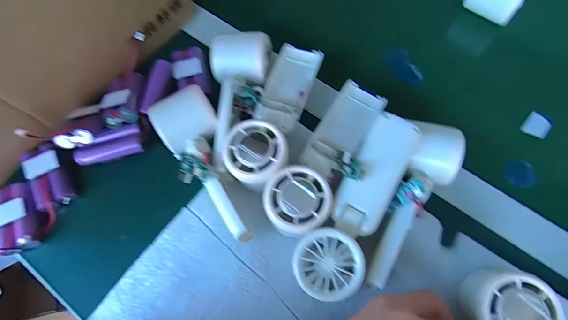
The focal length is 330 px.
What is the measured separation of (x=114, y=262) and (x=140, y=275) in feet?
0.139

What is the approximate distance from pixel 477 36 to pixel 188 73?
378mm

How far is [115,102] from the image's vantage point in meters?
0.347

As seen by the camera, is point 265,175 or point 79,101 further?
point 79,101

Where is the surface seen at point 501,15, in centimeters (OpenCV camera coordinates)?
(25.7, -17.0, 38.2)

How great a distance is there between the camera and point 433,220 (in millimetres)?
308

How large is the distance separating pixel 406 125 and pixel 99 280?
0.324 metres

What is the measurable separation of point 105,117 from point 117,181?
6.8cm

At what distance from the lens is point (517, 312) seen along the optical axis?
0.231m

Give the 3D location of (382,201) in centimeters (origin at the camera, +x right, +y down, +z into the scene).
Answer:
(8.4, 3.6, 27.7)

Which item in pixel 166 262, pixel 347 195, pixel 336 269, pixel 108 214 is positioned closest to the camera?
pixel 336 269

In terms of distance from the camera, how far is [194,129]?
0.321 m

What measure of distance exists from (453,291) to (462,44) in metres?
0.334

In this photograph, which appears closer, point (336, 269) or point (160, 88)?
point (336, 269)

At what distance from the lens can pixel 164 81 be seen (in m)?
0.370

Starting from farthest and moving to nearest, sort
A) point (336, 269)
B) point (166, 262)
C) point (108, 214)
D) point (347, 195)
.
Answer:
1. point (108, 214)
2. point (166, 262)
3. point (347, 195)
4. point (336, 269)

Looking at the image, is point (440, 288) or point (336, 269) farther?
point (440, 288)

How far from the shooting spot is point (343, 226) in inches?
10.79

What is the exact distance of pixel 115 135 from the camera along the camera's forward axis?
1.149ft

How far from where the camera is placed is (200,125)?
1.053 feet

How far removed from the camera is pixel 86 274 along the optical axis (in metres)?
0.327

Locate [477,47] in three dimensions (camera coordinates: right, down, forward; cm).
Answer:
(26.2, -15.2, 43.8)

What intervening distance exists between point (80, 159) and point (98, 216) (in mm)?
61
